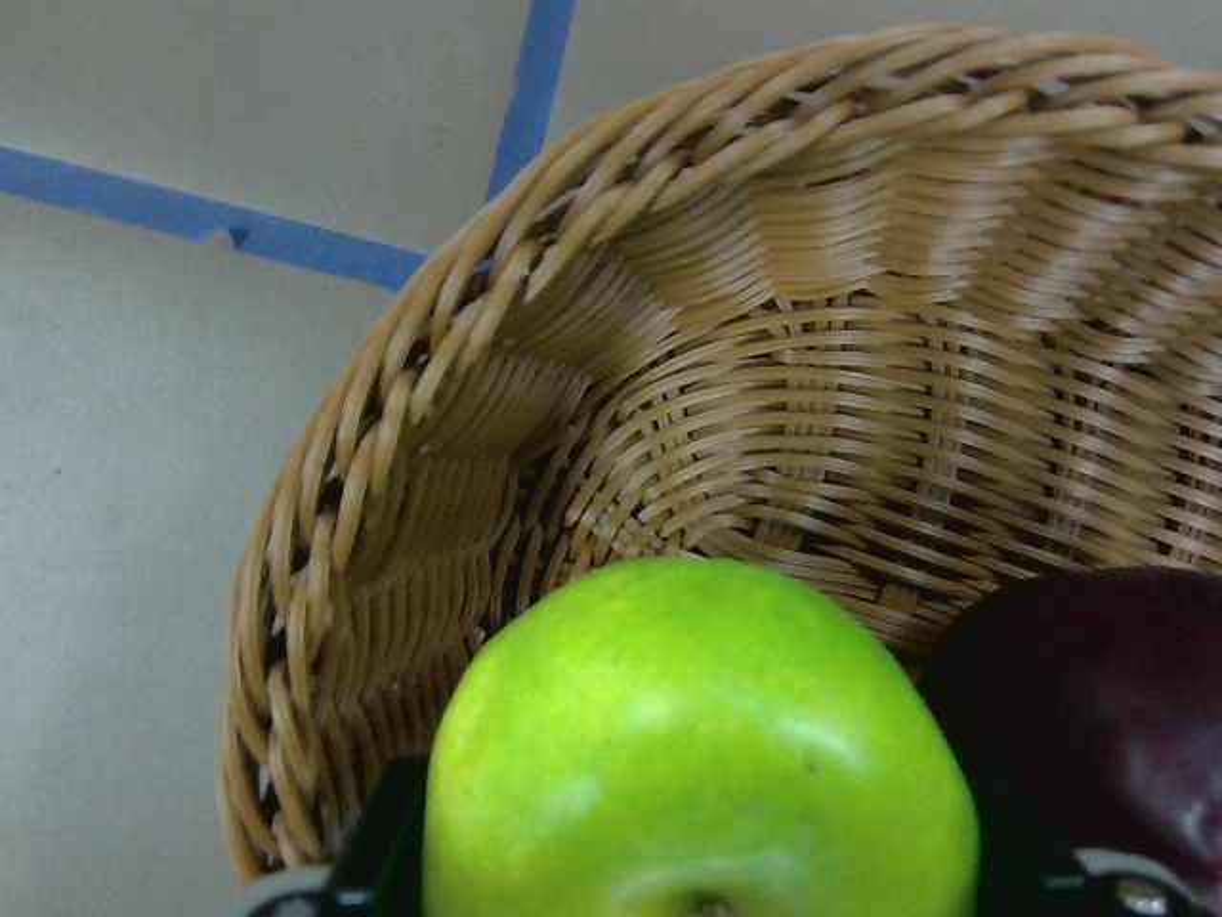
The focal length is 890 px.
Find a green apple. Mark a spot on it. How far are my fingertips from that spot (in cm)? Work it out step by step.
Where the fingertips would meet: at (680, 778), depth ≈ 16.0 cm
Green apple: at (699, 746), depth ≈ 11.3 cm
Forward = object depth - fingertip depth = 11.3 - 16.0 = -4.7 cm
Right of the fingertips ≈ -0.1 cm
Down from the fingertips ≈ -2.1 cm
Distance = sqrt(forward^2 + right^2 + down^2) = sqrt((-4.7)^2 + (-0.1)^2 + (-2.1)^2) = 5.1 cm
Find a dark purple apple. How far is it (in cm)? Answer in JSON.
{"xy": [1089, 707], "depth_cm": 15.3}
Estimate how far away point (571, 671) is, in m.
0.121
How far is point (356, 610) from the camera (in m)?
0.158
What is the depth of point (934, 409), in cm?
20.4
